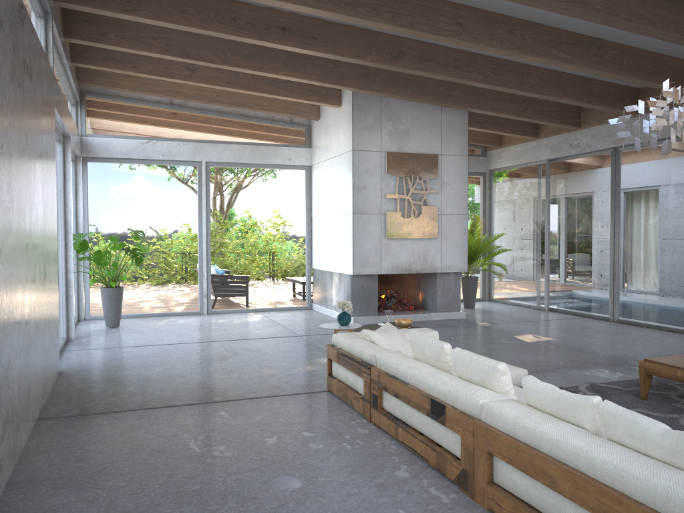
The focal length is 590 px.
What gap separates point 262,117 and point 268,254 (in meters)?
2.50

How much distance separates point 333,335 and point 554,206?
6.89m

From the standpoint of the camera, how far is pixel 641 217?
886 cm

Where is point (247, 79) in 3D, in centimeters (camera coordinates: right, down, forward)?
(-143, -266, 893)

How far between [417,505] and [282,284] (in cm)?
812

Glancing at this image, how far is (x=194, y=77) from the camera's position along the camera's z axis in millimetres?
8659

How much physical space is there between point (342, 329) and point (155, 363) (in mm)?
2309

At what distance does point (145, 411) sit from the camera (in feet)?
15.2

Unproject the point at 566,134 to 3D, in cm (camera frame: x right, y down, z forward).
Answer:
(383, -208, 1009)

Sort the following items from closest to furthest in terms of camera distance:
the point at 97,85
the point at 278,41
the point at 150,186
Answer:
1. the point at 278,41
2. the point at 97,85
3. the point at 150,186

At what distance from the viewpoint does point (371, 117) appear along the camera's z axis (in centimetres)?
914

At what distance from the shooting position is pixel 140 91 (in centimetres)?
945

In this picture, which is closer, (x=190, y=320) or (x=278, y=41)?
(x=278, y=41)

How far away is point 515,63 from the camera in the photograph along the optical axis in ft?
25.9

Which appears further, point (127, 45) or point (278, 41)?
point (127, 45)

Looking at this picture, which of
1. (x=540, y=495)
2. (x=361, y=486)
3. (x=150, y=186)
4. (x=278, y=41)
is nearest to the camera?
(x=540, y=495)

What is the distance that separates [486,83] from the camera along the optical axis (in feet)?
25.4

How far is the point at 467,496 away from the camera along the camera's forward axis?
3102 mm

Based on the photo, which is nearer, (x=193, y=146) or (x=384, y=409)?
(x=384, y=409)

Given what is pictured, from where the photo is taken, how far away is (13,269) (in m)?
3.60

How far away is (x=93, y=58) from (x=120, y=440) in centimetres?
611

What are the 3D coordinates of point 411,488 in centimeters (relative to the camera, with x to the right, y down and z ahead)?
(37, 126, 320)

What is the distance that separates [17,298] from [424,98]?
21.5ft
